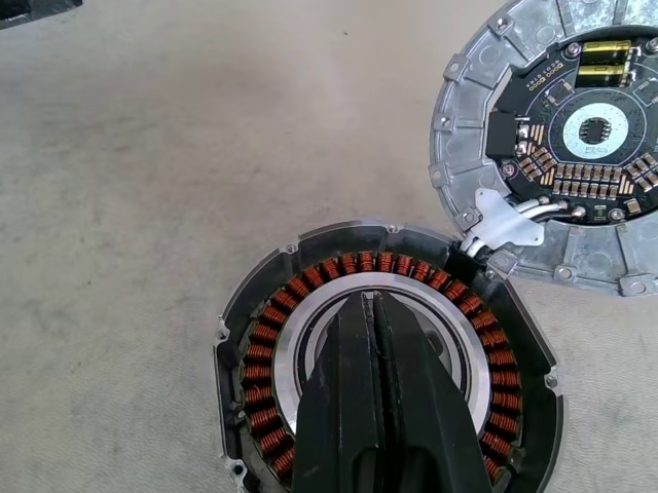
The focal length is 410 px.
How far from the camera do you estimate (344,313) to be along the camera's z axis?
0.296 ft

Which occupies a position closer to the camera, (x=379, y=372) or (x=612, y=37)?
(x=379, y=372)

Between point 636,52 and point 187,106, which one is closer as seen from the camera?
point 636,52

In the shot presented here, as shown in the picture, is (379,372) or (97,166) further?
(97,166)

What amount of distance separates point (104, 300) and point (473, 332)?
11.6 centimetres

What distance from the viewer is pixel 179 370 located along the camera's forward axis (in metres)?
0.120

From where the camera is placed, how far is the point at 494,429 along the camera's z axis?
0.099 metres

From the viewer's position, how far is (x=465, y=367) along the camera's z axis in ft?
0.344

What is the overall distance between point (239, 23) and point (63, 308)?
198 millimetres

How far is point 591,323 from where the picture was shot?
5.26 inches

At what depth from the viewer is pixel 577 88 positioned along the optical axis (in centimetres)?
10.5

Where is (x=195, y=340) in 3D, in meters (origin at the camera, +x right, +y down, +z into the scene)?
(-0.040, 0.029, 0.126)

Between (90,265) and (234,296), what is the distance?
6.5 cm

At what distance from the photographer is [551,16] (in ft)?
0.341

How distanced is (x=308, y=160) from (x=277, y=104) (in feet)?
0.145

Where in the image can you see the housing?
[238,349]

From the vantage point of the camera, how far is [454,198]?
0.391 feet

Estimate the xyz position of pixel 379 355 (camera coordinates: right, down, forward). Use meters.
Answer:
(0.010, 0.020, 0.075)
